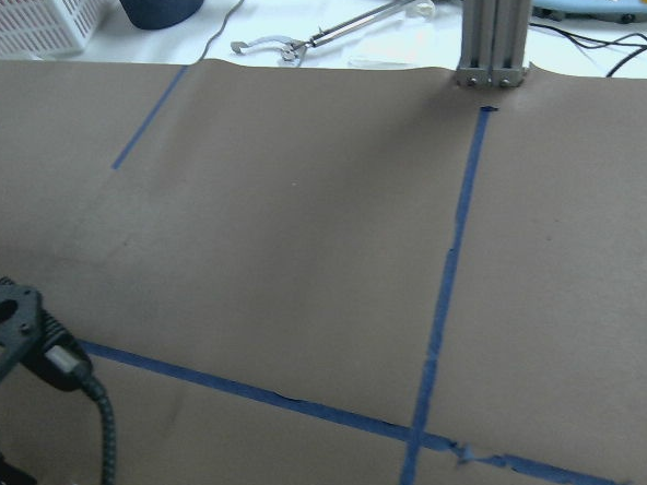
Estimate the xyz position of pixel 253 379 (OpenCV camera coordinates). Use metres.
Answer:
(-0.056, 0.110, 0.403)

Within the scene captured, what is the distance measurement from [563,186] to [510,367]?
7.15 inches

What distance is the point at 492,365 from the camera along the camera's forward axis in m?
0.374

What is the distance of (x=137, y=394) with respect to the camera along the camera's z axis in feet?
1.361

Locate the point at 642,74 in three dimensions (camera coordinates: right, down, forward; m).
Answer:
(0.387, -0.204, 0.617)

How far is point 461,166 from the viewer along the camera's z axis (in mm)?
489

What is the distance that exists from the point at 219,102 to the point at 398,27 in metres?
0.349

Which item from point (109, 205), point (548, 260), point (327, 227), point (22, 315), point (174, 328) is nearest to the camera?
point (22, 315)

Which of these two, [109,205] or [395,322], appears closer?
[395,322]

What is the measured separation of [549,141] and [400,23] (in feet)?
1.375

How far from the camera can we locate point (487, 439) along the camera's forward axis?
345mm

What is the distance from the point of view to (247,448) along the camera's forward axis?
0.372 m

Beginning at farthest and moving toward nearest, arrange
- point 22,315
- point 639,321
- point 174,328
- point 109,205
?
point 109,205 > point 174,328 > point 639,321 > point 22,315

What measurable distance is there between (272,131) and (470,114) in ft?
0.706

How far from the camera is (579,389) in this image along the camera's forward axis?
35.2cm

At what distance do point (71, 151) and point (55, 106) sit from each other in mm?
114

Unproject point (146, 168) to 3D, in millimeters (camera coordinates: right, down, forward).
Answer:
(-202, -84, 577)

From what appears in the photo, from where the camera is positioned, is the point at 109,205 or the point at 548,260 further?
the point at 109,205

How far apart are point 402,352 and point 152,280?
0.247 meters

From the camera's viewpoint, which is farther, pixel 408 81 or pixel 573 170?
pixel 408 81

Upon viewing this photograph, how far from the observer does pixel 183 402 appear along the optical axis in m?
0.403

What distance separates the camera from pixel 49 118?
26.59 inches

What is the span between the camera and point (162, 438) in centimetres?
38.9
